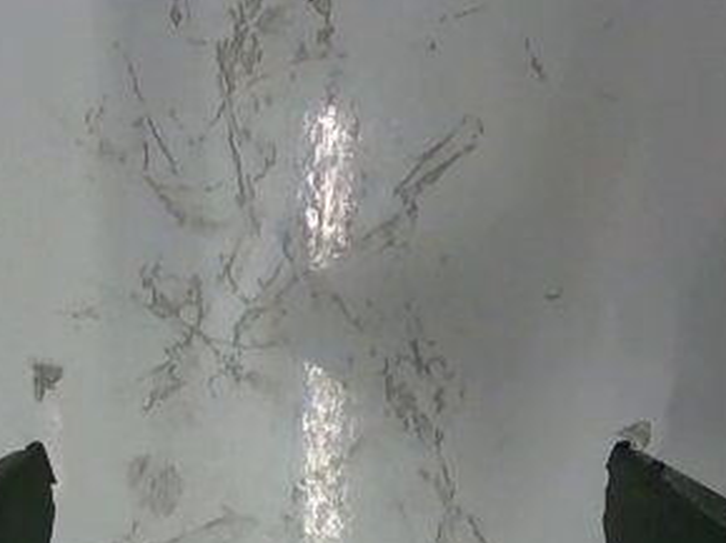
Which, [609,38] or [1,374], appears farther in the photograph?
[1,374]

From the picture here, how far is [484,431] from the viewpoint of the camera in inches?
6.80

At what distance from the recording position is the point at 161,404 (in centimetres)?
19.4

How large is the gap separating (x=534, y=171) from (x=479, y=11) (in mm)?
27

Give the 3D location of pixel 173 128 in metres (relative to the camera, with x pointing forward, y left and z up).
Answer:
(0.180, 0.035, 0.026)

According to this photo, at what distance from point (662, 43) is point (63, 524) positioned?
6.04 inches

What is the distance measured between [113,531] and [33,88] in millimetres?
93

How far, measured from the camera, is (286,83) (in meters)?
0.171

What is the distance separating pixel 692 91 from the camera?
0.150m

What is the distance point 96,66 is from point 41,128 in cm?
1.8

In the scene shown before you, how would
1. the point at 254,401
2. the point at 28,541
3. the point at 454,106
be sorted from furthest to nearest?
the point at 254,401 → the point at 454,106 → the point at 28,541

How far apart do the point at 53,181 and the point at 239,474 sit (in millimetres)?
68

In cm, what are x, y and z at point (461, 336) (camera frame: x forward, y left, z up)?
(17.0, -1.7, -1.1)

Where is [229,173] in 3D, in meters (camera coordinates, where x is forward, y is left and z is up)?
(0.178, 0.024, 0.017)

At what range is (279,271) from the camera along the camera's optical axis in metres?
0.179

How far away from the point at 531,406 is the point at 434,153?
4.6 cm

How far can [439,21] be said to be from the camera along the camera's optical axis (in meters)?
0.161

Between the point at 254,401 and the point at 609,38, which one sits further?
the point at 254,401

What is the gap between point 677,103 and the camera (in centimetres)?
15.2

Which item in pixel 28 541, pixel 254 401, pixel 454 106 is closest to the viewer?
pixel 28 541

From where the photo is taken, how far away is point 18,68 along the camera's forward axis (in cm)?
18.8

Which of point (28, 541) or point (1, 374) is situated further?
point (1, 374)

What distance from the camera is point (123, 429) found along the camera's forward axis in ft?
0.650
